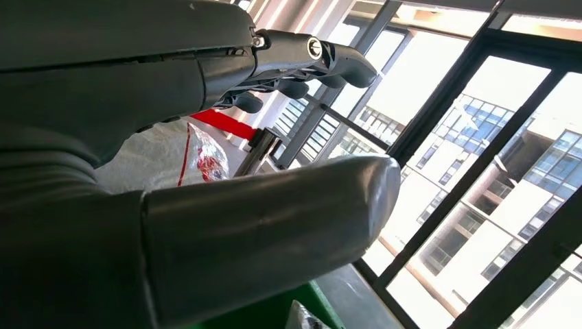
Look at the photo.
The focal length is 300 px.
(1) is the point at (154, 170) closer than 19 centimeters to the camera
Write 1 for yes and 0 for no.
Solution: 0
